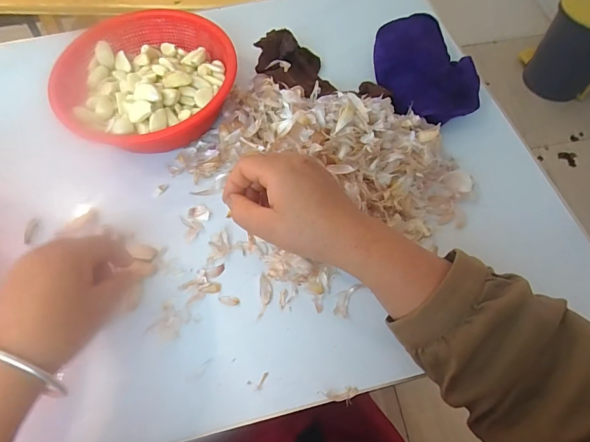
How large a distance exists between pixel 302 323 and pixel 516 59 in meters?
1.477

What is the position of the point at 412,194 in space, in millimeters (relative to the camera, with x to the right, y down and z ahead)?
(131, -29, 405)

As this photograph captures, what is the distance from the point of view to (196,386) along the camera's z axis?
333mm

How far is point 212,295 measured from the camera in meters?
0.372

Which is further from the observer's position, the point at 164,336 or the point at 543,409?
the point at 164,336

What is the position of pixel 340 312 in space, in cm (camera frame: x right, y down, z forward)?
(4.5, 9.0, 36.0)

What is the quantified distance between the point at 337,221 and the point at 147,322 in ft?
0.709

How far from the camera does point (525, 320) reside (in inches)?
10.22

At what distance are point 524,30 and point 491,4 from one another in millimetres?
287

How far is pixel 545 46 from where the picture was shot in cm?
124.3

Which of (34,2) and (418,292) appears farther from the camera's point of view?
(34,2)

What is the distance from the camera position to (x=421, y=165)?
0.406 metres

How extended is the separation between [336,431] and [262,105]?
1.347ft

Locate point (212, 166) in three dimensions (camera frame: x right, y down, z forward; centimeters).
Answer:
(-9.7, -6.4, 43.7)

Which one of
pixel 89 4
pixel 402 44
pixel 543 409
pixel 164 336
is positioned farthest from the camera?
pixel 89 4

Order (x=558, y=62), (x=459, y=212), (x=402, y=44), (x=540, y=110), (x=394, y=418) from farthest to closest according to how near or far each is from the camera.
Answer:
(x=540, y=110) → (x=558, y=62) → (x=394, y=418) → (x=402, y=44) → (x=459, y=212)

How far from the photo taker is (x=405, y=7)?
588mm

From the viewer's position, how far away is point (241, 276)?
38.1 centimetres

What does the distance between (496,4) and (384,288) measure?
1698 mm

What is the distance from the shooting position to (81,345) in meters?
0.277

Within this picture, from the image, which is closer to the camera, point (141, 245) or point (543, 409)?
point (543, 409)

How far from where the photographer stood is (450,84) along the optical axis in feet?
1.396

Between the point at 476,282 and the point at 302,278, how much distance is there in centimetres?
16.4
